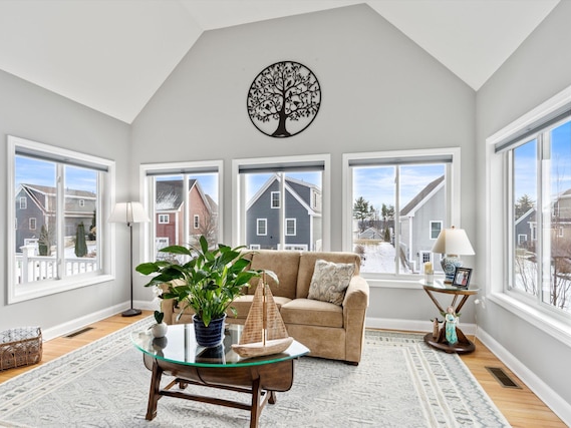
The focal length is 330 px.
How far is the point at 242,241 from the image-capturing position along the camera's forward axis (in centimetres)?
450

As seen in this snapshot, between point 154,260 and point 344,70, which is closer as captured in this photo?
point 344,70

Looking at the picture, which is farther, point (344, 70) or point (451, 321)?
point (344, 70)

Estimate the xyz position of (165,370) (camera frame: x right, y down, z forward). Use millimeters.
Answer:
(-766, 996, 2120)

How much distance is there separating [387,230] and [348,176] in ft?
2.62

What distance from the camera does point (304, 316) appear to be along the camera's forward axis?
10.0ft

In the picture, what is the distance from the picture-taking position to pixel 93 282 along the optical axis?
4.19 metres

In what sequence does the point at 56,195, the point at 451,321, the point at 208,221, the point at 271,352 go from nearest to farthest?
1. the point at 271,352
2. the point at 451,321
3. the point at 56,195
4. the point at 208,221

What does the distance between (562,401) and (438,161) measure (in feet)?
8.06

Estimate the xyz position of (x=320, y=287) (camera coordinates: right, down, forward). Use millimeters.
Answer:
(355, 738, 3358)

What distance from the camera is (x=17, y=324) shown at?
3280mm

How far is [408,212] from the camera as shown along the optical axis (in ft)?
13.1

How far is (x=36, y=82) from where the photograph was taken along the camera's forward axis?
11.4 ft

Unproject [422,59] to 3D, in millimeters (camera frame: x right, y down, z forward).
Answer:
(1570, -1763, 3805)

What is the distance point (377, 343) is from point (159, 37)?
4.35 metres

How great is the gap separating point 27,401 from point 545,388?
11.9ft

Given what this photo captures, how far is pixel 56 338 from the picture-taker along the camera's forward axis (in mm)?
3620

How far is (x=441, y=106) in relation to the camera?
378cm

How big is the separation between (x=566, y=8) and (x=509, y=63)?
808mm

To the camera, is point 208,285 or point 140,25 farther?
point 140,25

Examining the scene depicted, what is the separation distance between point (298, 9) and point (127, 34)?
6.62 ft

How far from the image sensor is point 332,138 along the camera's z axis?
4.10 meters

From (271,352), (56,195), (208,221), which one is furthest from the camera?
(208,221)
